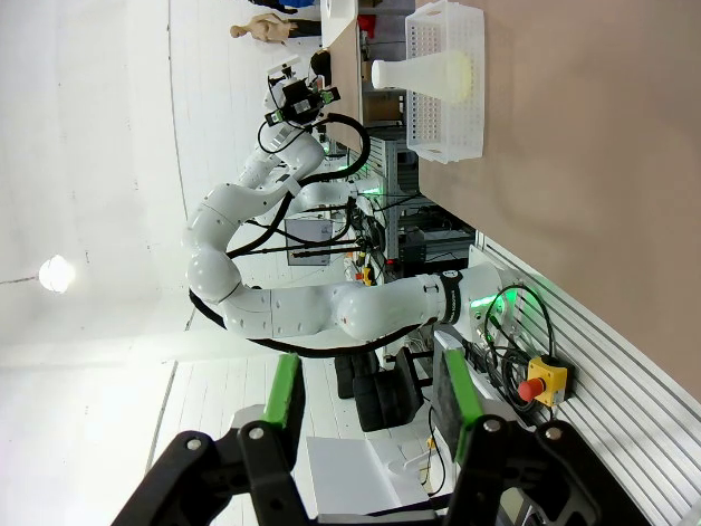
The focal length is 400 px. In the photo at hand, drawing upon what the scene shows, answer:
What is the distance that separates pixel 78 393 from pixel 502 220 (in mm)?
3799

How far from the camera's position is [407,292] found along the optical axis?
0.863 m

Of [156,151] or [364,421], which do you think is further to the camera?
[156,151]

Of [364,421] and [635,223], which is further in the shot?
[364,421]

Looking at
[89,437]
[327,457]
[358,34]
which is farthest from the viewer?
[89,437]

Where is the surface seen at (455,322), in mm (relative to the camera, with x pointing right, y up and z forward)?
(244, -137, 908)

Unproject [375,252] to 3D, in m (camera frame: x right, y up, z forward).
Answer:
(0.133, 0.054, 2.143)

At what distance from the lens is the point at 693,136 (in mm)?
257

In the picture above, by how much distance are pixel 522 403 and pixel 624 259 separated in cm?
54.8

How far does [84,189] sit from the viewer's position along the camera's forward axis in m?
3.715

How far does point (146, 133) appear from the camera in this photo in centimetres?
368.2

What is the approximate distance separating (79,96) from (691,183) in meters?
4.690

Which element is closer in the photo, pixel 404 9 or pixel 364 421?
pixel 364 421

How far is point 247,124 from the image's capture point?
3916 mm

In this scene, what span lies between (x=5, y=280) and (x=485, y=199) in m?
5.507

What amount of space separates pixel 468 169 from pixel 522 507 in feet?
2.411

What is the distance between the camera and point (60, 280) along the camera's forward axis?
2.883 m

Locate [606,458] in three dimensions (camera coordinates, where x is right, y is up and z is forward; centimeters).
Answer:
(44.8, -34.2, 54.8)

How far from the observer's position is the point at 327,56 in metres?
2.212

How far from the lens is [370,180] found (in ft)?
6.786

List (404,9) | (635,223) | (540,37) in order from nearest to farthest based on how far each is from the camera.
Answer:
(635,223) → (540,37) → (404,9)

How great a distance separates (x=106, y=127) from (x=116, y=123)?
12.6cm

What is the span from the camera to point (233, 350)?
368.8 centimetres
